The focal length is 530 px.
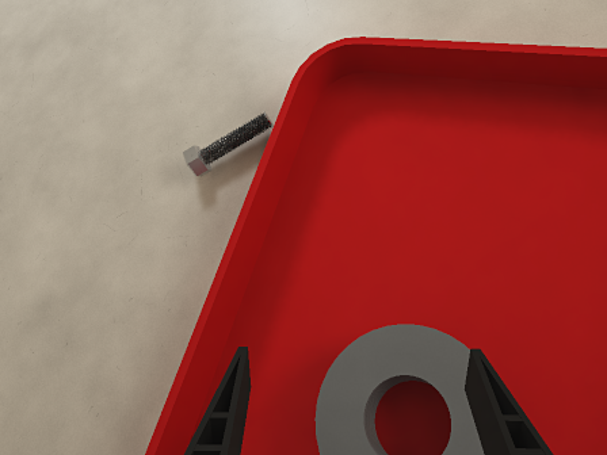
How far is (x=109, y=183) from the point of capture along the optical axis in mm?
323

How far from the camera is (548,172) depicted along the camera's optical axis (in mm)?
232

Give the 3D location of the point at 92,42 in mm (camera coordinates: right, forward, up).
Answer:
(-153, 380, 134)

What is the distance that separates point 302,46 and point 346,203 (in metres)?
0.110

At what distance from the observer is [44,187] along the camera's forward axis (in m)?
0.341

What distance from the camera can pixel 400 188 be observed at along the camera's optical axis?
0.253 meters

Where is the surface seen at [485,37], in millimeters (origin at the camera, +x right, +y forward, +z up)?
(95, 271, 99)

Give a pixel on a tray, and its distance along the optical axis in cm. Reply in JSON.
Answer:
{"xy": [497, 252], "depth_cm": 22.7}

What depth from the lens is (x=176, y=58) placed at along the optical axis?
344 millimetres

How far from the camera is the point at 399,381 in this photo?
21.8cm

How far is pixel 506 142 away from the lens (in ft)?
0.798

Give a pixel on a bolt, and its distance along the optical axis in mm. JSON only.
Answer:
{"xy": [224, 145], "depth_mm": 289}

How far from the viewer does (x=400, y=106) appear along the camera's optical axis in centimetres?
27.0
